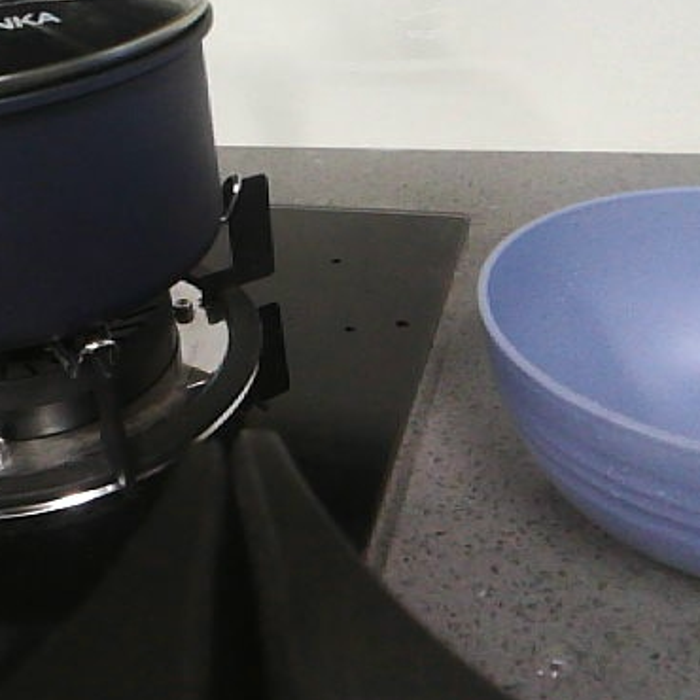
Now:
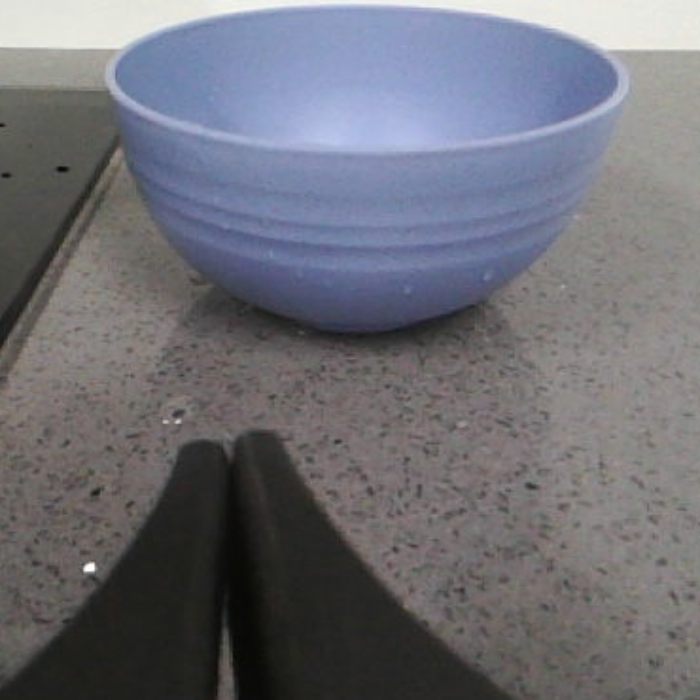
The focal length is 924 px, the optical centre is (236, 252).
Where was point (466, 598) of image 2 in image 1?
out of view
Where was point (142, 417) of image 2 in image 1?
[518, 663]
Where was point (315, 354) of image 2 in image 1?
[697, 603]
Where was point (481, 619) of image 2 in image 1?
out of view
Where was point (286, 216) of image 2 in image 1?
[691, 504]
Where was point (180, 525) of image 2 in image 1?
on the gripper
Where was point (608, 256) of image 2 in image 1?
out of view
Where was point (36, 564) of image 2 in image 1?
out of view
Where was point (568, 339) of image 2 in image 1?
out of view
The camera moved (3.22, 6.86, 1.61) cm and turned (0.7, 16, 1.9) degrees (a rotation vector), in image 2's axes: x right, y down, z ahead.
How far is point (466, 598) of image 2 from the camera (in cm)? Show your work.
In image 1: out of view, so can't triangulate
Depth ≈ 19.1 cm
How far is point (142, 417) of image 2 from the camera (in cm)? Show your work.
In image 1: (518, 663)
Lens distortion: small
With the camera's turn undone = (518, 663) rotated by (-0.7, -16, -1.9) degrees = (265, 653)
Parallax in y = 653 - 417 = 236 px
Pixels from centre = 653 - 252 = 401 px
Depth = (focal length × move down - pixels from centre × move ahead) / parallax = (924 × 6.86 - 401 × 1.61) / 236 = (6338.64 - 645.61) / 236 = 5693.03 / 236 = 24.1 cm
